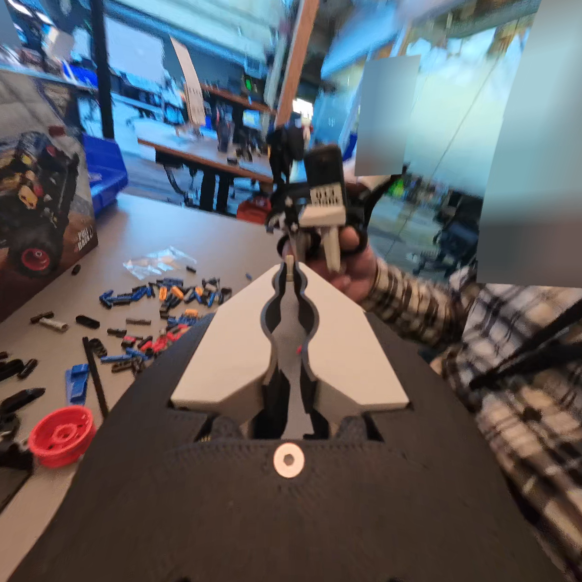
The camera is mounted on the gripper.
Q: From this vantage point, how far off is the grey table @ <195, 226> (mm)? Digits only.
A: 498
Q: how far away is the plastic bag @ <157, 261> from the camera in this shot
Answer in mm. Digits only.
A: 352
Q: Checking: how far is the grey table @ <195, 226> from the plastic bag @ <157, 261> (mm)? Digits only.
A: 171
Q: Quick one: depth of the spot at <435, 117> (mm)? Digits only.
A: 2581
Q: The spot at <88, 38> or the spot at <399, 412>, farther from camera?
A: spot at <88, 38>
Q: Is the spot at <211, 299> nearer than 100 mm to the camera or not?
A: No.
